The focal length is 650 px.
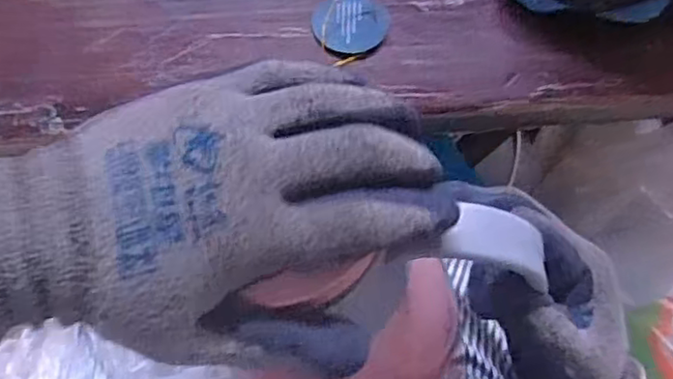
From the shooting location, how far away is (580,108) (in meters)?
0.483

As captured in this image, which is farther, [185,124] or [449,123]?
[449,123]

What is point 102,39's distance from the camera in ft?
1.471

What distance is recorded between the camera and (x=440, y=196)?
252mm

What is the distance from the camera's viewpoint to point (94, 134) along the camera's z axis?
230 mm

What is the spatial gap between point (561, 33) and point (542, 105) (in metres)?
0.055

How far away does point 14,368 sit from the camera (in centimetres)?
46.0

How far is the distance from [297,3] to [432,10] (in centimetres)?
10.0

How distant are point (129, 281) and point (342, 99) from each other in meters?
0.100

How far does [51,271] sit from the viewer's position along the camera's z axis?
0.701 ft

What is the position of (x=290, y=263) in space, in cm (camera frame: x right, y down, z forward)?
(-1.6, 2.4, 21.9)

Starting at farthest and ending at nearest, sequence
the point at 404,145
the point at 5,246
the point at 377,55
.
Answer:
the point at 377,55, the point at 404,145, the point at 5,246

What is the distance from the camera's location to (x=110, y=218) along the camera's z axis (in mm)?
215

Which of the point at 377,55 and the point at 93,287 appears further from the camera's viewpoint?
the point at 377,55

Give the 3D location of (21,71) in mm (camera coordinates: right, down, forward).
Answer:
(-217, -82, 439)

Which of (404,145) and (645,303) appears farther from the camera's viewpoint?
(645,303)

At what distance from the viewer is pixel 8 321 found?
8.47 inches

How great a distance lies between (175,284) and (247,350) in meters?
0.036

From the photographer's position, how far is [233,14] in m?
0.462

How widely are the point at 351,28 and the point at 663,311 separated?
1.004 feet

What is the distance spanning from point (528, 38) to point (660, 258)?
0.187 meters

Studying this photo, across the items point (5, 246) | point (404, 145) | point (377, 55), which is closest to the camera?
point (5, 246)

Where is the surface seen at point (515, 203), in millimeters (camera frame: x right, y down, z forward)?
(92, 6, 341)
